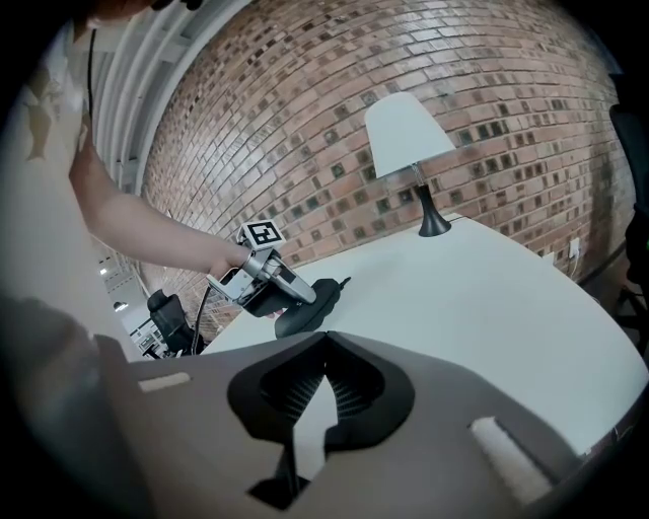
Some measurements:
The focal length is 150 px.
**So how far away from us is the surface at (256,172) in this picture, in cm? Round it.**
Approximately 58 cm.

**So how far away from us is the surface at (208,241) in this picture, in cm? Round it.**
Approximately 21 cm.

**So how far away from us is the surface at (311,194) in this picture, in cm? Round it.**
Approximately 55 cm.

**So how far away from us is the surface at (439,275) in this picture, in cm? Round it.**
Approximately 23 cm.

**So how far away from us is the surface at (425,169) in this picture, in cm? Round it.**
Approximately 39 cm.

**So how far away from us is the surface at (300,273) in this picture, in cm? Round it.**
Approximately 61 cm.

